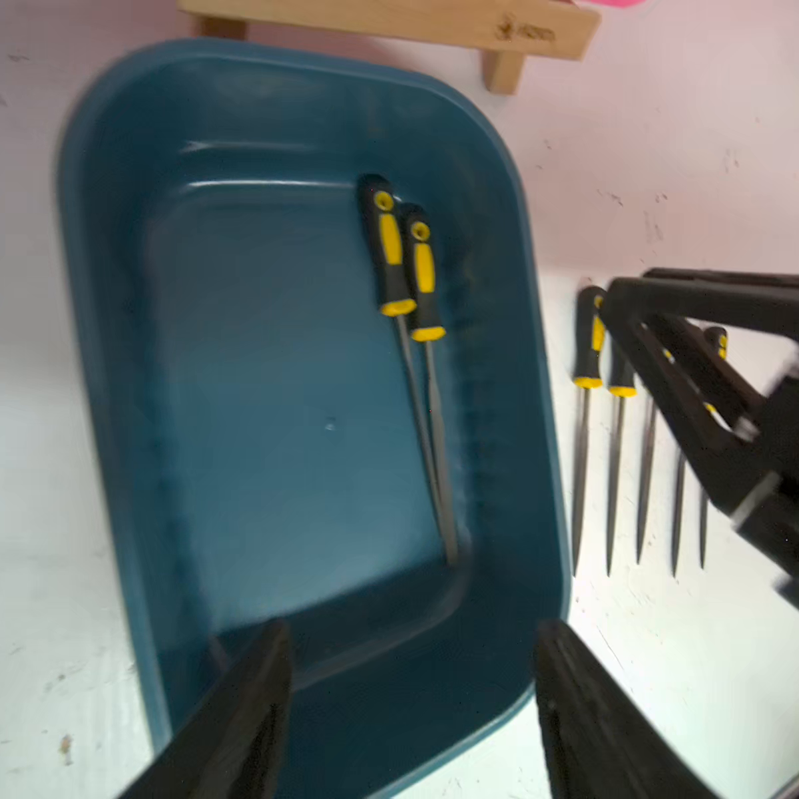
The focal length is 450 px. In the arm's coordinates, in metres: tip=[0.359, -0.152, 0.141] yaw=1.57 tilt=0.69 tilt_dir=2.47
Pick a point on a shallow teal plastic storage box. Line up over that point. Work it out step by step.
Shallow teal plastic storage box: at (270, 509)
Spot straight below the gripper: (290, 524)
Offset right in the image: about -0.009 m
Offset up in the image: about 0.007 m
Image right, in the arm's axes = (cos(yaw), sin(yaw)) = (cos(1.57), sin(1.57)) = (0.001, 1.000)
Image up, in the arm's axes = (-sin(yaw), cos(yaw)) = (-1.000, 0.001)
Move = offset right * image right + offset up * image up = -0.009 * (0.001, 1.000) + 0.007 * (-1.000, 0.001) = (-0.007, -0.009) m
Goal = tip + move = (0.359, -0.152) + (-0.007, -0.009) = (0.352, -0.161) m
Distance to move = sqrt((-0.007)^2 + (-0.009)^2) = 0.011 m
Lined up already (within 0.02 m)? 0.011 < 0.02, so yes
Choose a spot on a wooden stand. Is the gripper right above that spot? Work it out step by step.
Wooden stand: at (510, 28)
Spot straight below the gripper: (290, 524)
Offset right in the image: about 0.085 m
Offset up in the image: about 0.209 m
Image right, in the arm's axes = (cos(yaw), sin(yaw)) = (cos(1.57), sin(1.57)) = (0.001, 1.000)
Image up, in the arm's axes = (-sin(yaw), cos(yaw)) = (-1.000, 0.001)
Move = offset right * image right + offset up * image up = 0.085 * (0.001, 1.000) + 0.209 * (-1.000, 0.001) = (-0.209, 0.085) m
Goal = tip + move = (0.359, -0.152) + (-0.209, 0.085) = (0.150, -0.067) m
Distance to move = sqrt((-0.209)^2 + 0.085^2) = 0.226 m
Lined up (within 0.02 m)? 0.226 >= 0.02, so no
